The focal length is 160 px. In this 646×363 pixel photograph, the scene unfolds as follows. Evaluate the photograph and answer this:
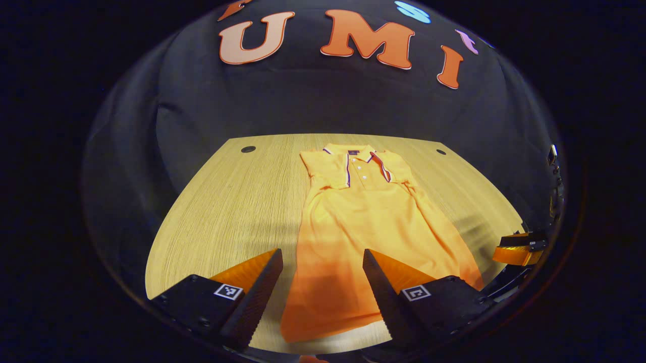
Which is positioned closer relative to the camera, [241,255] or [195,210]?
[241,255]

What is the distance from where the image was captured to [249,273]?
92 millimetres

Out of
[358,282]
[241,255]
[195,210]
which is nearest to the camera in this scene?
[358,282]

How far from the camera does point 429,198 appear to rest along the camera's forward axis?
353mm

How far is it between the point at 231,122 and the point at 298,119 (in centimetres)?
30.1

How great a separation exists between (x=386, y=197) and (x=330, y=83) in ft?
1.66

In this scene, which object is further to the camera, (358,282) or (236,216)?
(236,216)

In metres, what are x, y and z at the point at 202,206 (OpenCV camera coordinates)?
(-0.285, 0.058, 0.301)

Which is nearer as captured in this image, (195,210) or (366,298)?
(366,298)

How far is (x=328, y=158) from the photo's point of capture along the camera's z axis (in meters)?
0.47

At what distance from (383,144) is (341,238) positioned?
0.49 meters

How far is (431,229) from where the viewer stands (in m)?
0.27

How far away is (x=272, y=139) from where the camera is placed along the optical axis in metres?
0.60

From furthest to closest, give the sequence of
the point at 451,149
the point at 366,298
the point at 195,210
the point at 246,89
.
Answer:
the point at 451,149, the point at 246,89, the point at 195,210, the point at 366,298

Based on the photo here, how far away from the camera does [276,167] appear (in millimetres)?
440

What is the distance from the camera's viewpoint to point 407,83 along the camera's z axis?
473 millimetres

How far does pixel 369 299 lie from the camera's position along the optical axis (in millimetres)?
171

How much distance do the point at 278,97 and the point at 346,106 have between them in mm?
274

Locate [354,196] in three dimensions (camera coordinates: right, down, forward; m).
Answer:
(0.070, 0.029, 0.349)

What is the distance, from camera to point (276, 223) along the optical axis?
290mm

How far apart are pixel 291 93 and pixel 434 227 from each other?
0.67 meters

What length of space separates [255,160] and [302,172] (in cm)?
17.3

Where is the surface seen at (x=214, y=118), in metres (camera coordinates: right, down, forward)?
(-0.477, -0.333, 0.535)
